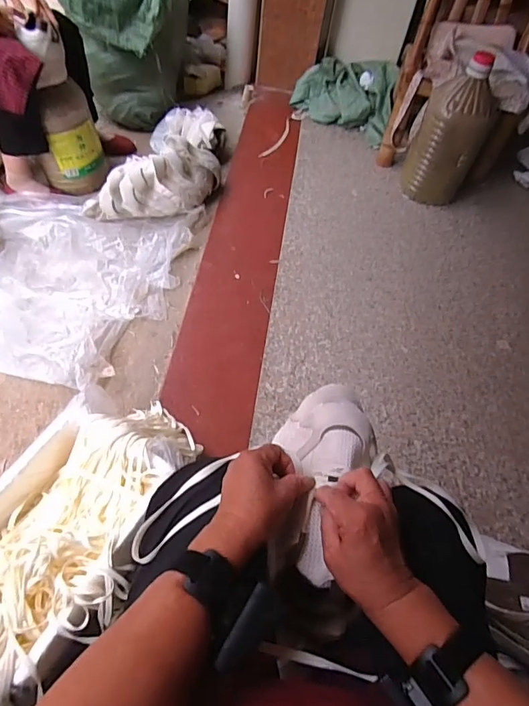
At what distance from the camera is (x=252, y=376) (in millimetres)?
1044

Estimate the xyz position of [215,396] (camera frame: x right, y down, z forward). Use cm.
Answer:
(-11.1, 9.9, 100.7)

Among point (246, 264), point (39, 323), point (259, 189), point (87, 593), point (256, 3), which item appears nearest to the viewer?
point (87, 593)

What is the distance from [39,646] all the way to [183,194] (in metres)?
1.098

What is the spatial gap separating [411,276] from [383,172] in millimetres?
503

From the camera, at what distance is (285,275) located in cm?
122.6

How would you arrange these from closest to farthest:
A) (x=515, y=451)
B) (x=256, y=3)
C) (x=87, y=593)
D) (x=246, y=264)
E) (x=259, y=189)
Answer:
1. (x=87, y=593)
2. (x=515, y=451)
3. (x=246, y=264)
4. (x=259, y=189)
5. (x=256, y=3)

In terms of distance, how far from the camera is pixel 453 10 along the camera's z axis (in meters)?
1.459

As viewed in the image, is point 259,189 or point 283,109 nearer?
point 259,189

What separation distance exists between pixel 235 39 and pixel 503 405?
1638 millimetres

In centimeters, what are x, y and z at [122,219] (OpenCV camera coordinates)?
(-42.0, -39.6, 131.8)

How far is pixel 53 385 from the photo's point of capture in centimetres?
102.9

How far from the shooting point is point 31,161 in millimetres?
1344

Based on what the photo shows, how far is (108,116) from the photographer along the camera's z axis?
167.4 centimetres

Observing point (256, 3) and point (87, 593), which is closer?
point (87, 593)

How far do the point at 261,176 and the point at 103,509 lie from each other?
3.713 feet

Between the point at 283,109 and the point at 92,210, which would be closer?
the point at 92,210

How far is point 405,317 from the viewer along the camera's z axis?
1.180m

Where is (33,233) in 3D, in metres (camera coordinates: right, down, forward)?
(-0.661, -0.343, 1.274)

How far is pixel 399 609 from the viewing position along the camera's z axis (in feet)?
1.199

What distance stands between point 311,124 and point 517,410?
4.115ft

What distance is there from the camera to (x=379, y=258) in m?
1.275

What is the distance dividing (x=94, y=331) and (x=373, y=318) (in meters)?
0.706
